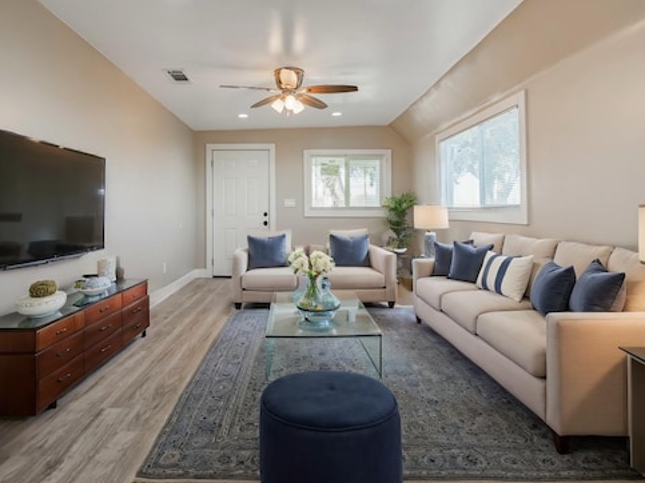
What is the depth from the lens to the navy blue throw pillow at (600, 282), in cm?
195.2
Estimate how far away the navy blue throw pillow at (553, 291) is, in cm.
224.9
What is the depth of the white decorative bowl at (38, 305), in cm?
219.0
